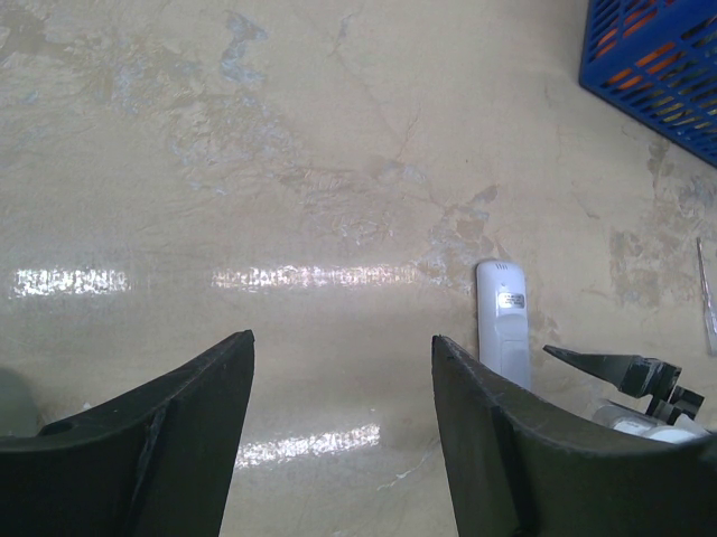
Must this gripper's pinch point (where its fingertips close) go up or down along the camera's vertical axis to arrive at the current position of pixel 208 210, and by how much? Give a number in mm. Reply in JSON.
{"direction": "up", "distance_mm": 67}

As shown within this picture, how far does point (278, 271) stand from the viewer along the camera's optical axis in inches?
12.42

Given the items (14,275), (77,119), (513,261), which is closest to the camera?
(14,275)

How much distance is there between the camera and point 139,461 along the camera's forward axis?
0.235 ft

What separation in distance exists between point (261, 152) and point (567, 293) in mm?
306

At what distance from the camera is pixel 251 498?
0.943 feet

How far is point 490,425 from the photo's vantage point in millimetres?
82

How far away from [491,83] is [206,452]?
41.8 cm

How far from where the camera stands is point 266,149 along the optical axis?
0.325 meters

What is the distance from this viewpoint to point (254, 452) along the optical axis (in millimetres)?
292

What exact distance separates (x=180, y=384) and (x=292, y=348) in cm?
21.7

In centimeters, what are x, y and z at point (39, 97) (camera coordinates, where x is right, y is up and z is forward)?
(-20.7, 11.1, 27.4)

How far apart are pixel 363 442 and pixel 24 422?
212mm

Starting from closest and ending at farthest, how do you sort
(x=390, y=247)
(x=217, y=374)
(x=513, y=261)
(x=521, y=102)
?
(x=217, y=374)
(x=390, y=247)
(x=513, y=261)
(x=521, y=102)

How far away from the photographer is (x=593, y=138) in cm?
46.0

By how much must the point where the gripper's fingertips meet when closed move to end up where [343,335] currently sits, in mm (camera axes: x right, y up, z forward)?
(-9, -23, 179)

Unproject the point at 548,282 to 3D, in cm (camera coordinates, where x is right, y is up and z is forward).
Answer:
(17.2, -1.0, 40.9)

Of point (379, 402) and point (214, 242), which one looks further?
point (379, 402)

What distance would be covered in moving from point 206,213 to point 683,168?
0.538m

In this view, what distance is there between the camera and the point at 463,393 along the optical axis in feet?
0.340

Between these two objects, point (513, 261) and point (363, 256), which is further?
point (513, 261)

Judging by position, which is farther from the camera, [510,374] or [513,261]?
[513,261]

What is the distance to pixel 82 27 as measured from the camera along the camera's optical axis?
289 millimetres

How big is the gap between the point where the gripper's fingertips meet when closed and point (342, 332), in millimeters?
181

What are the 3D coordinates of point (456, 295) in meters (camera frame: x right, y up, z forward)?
(0.077, -0.020, 0.369)

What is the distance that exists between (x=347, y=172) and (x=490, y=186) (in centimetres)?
13.8

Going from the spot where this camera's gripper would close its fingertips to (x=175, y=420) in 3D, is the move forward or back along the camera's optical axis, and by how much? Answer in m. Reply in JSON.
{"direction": "back", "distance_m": 0.063}
